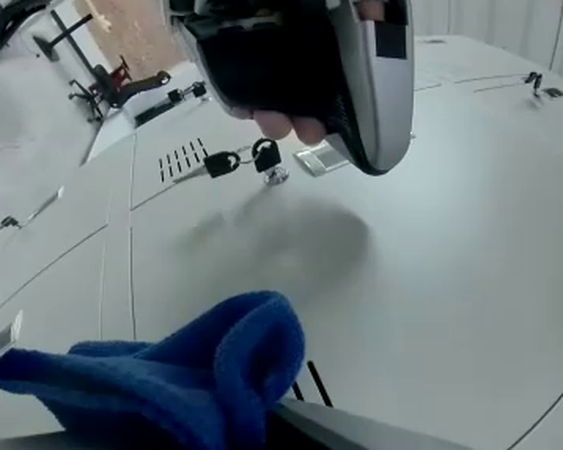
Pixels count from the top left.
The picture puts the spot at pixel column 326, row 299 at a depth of 12.0 cm.
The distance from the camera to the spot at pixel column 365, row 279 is 12.4 cm.
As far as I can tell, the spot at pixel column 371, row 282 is 12.2 cm from the camera.
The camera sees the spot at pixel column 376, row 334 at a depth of 10.4 cm.
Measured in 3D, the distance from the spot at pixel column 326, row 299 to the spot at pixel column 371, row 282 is 2.7 cm.
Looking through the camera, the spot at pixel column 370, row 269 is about 12.7 cm away.
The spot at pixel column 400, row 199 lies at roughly 15.8 cm from the camera.
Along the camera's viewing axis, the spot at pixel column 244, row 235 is 16.1 cm out.
